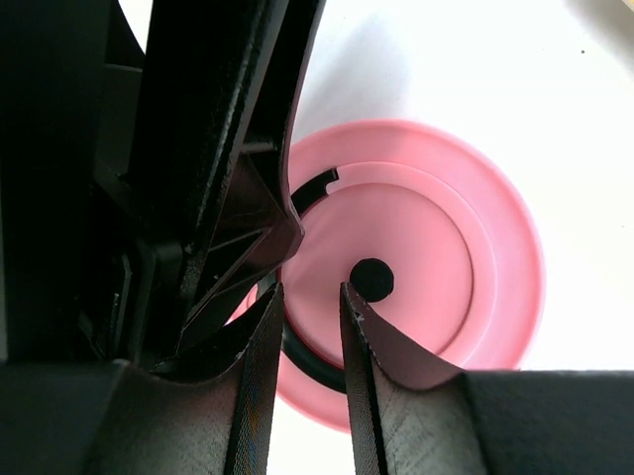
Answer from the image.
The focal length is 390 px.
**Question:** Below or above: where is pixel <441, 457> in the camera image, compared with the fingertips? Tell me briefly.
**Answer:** In the camera image, pixel <441, 457> is below the fingertips.

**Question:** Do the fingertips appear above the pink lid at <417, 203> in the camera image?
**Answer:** No.

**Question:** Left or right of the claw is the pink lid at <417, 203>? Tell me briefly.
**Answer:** The pink lid at <417, 203>? right.

